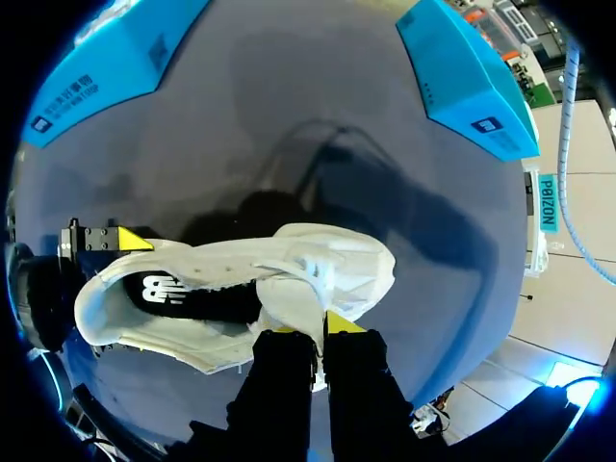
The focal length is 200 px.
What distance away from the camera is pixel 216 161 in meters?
0.179

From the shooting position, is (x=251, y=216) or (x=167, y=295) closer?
(x=167, y=295)

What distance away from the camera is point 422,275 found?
0.274 m

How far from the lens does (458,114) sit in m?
0.228

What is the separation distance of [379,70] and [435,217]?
252mm

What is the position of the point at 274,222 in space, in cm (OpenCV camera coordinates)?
(-4.8, -1.4, 20.4)

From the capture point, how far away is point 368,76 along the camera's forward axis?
227mm

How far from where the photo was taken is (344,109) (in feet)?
0.718

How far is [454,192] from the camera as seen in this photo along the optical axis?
0.291 m

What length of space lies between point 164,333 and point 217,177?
16.2 cm

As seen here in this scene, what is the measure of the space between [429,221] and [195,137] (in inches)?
12.83

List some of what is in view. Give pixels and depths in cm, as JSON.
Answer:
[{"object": "white shoe tongue", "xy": [307, 288], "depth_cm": 11.6}]

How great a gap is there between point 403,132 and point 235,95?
23.1cm

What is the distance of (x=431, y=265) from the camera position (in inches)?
11.01

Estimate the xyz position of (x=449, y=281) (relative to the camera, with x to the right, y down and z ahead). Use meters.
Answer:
(0.223, 0.079, 0.299)

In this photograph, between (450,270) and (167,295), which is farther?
(450,270)

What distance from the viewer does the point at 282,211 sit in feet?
0.674

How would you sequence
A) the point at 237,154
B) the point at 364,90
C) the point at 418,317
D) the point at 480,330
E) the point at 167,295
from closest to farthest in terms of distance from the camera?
the point at 167,295
the point at 237,154
the point at 364,90
the point at 418,317
the point at 480,330
